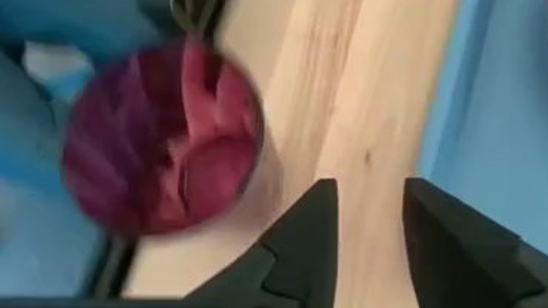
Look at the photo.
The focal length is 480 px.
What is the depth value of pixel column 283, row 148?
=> The depth is 30.8 cm.
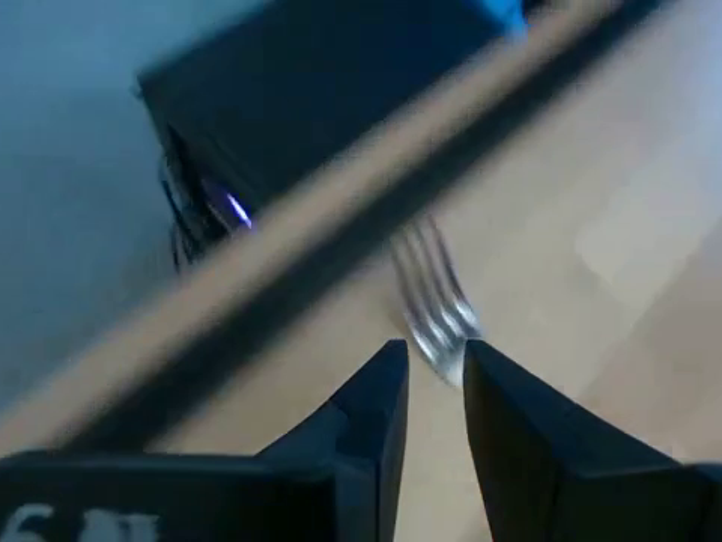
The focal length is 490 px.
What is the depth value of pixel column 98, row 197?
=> The depth is 16.3 cm.
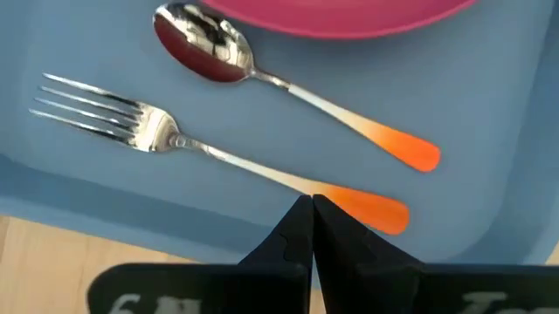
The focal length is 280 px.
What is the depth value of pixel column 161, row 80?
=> The depth is 16.6 cm.
